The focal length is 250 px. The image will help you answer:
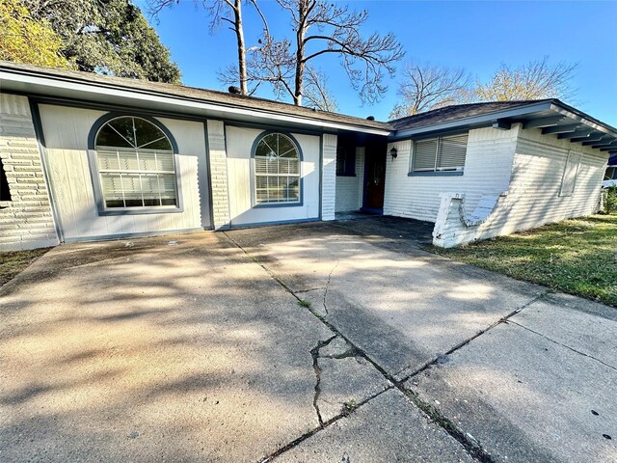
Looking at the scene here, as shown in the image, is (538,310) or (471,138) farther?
(471,138)

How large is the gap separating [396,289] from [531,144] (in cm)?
638

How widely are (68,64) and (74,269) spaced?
15.0 m

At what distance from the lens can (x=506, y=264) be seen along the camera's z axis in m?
4.29

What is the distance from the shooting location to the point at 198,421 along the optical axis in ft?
4.78

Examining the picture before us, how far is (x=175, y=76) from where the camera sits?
64.1 feet

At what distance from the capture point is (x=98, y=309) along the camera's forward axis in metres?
2.70

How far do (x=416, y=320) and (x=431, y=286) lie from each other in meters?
0.98

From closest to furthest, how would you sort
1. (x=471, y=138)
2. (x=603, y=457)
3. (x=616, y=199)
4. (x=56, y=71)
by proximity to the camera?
(x=603, y=457) < (x=56, y=71) < (x=471, y=138) < (x=616, y=199)

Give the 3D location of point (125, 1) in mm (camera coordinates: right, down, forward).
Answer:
(-11203, -14100, 15312)

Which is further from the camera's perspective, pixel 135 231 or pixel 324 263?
pixel 135 231

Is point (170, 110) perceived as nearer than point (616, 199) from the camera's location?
Yes

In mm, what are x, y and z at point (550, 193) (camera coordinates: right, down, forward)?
(7495, -1177, 7719)

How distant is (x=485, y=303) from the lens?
118 inches

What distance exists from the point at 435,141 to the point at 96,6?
64.2 ft

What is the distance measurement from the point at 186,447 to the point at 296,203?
668cm

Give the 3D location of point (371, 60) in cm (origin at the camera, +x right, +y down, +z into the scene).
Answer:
(340, -922, 1345)

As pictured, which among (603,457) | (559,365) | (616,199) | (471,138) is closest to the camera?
(603,457)

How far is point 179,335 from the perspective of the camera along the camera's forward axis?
230 cm

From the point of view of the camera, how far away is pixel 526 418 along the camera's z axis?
1517mm

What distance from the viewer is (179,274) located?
12.1 ft

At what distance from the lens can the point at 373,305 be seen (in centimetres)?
291

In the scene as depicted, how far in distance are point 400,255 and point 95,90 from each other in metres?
6.26
